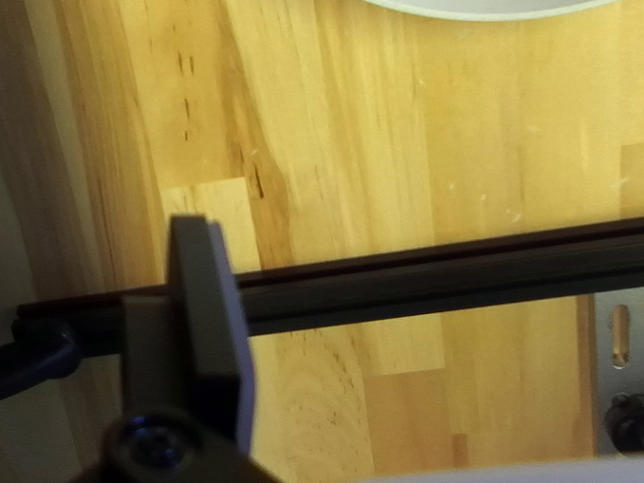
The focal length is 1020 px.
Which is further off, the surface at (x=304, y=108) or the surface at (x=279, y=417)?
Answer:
Looks like the surface at (x=279, y=417).
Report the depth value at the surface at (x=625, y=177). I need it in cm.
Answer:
42.5 cm or so.
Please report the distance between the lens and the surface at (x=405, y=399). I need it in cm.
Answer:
Looks like 46.7 cm.
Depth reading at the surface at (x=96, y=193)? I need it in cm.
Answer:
40.7 cm.
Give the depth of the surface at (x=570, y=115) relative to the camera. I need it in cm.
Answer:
Roughly 41.1 cm.
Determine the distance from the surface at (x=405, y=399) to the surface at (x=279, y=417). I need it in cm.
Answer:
Straight line: 5.6 cm.
